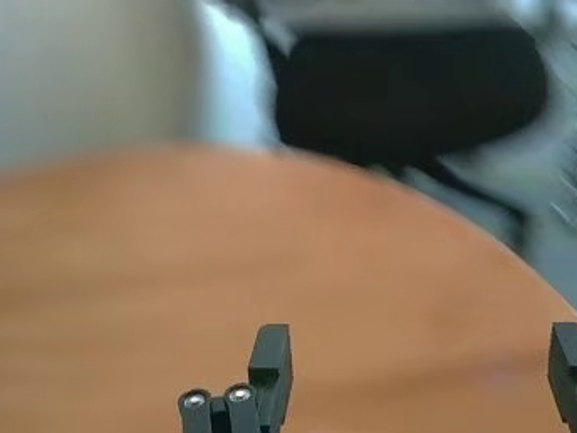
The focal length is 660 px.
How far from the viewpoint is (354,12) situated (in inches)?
52.92

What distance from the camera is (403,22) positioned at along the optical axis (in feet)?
4.436

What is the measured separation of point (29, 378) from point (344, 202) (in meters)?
0.212

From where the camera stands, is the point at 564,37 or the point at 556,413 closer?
the point at 556,413

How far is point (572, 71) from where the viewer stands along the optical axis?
1.959 metres

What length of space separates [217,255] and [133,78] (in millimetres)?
697

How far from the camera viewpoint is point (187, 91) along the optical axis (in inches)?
49.68

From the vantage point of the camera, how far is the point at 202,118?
1.348 meters

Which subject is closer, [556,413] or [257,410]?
[257,410]

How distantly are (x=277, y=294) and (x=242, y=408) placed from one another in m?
0.253

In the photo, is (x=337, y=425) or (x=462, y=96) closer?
(x=337, y=425)

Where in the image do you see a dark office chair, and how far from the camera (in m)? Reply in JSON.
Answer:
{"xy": [405, 94], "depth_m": 1.158}

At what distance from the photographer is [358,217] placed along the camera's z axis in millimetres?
436

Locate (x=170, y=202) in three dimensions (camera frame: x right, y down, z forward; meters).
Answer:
(-0.080, -0.011, 0.472)

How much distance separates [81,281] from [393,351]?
198 millimetres

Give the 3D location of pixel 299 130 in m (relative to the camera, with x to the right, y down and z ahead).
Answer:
(0.021, -0.152, 1.153)

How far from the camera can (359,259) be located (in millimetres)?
408

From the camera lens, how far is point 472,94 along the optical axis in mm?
1135
